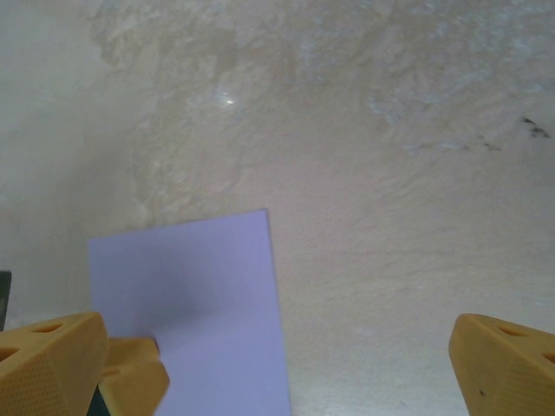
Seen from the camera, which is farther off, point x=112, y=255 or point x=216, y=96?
Point x=112, y=255
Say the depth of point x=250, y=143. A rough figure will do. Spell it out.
Eight inches
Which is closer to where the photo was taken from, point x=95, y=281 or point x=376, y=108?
Point x=376, y=108
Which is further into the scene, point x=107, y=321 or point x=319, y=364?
Point x=107, y=321
